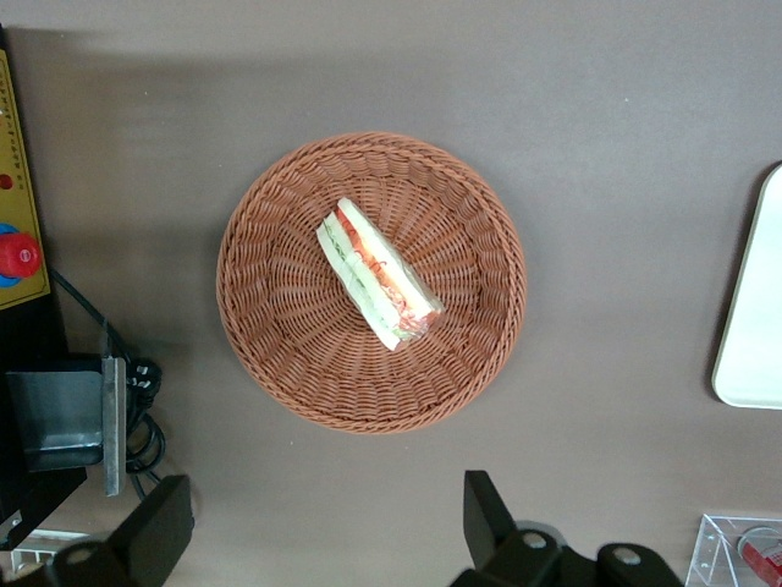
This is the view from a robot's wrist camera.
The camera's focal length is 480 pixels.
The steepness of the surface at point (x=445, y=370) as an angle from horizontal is 48 deg.
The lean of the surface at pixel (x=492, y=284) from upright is 26 deg.
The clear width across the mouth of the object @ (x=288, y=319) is 11 in.
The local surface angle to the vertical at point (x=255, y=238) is 29 deg.
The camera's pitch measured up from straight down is 13 deg.
